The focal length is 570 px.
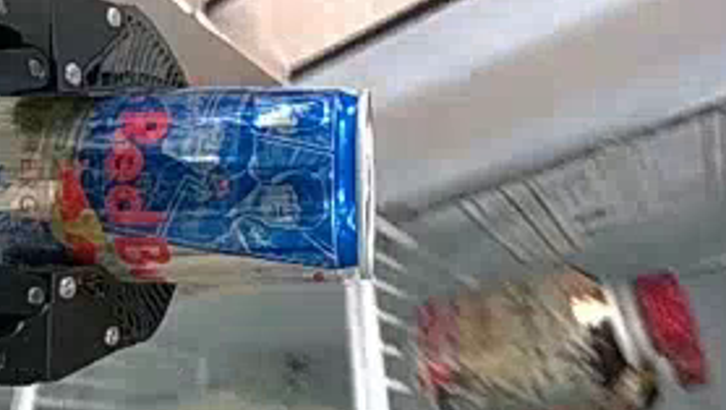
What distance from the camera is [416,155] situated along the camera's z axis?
0.909 feet

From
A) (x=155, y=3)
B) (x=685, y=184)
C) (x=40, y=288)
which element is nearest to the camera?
(x=40, y=288)

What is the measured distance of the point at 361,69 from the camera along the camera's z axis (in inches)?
10.33

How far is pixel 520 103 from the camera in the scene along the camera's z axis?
0.812ft

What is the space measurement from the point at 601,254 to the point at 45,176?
39.8 cm

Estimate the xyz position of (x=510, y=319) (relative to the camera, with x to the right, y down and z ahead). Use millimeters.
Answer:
(69, 54, 268)

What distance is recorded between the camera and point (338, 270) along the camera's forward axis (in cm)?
14.5

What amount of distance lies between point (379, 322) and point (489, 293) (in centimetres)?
5.7

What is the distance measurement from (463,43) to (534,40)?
2.9cm

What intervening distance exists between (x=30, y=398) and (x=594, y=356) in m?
0.371

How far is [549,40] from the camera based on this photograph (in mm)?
216

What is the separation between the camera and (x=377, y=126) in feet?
0.833

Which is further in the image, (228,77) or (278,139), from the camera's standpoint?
(228,77)

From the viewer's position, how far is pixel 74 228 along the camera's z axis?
141 millimetres

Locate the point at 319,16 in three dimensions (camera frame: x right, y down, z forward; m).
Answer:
(-0.128, -0.553, 1.639)

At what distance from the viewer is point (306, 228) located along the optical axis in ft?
0.459

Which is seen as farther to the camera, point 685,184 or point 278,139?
point 685,184

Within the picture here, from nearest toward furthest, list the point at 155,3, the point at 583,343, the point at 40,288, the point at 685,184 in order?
the point at 40,288
the point at 583,343
the point at 685,184
the point at 155,3

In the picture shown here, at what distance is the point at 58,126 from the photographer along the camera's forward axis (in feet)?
0.472

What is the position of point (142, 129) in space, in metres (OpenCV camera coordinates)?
(-0.056, -0.019, 0.143)

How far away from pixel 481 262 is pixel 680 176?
14.6 centimetres

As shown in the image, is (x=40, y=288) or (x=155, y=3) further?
(x=155, y=3)

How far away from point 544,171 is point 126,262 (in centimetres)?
22.6
